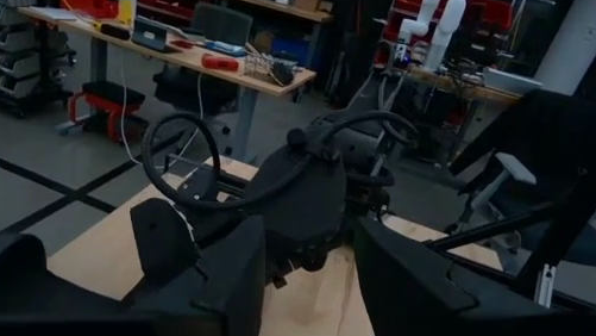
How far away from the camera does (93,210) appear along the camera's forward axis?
2.023 metres

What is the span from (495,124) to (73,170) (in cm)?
256.4

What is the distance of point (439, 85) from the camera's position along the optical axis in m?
2.410

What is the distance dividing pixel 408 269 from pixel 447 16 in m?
2.498

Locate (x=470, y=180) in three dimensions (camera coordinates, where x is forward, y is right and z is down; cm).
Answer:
(252.4, 110.1, 8.1)

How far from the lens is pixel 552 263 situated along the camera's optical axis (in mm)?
757

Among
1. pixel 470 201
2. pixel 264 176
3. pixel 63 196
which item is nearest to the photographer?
pixel 264 176

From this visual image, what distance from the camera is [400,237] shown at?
90 millimetres

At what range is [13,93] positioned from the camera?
2605 mm

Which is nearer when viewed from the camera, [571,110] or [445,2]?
[571,110]

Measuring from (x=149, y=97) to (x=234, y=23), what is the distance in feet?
3.009

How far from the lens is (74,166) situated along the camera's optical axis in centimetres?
234.0

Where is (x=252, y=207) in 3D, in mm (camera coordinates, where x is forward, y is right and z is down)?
(253, -30, 26)

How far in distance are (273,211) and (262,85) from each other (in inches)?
76.55

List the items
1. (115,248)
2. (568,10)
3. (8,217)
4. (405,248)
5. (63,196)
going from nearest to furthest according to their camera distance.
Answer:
1. (405,248)
2. (115,248)
3. (8,217)
4. (63,196)
5. (568,10)

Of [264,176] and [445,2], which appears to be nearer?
[264,176]

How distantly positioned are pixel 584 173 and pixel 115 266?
0.762 metres

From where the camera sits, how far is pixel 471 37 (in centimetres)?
328.1

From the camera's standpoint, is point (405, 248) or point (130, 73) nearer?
point (405, 248)

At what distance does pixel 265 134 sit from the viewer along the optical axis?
352.5cm

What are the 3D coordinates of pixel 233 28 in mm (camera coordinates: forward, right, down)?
(2854, -481, -1041)

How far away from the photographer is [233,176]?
0.960 metres

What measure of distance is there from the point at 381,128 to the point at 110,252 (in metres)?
0.339
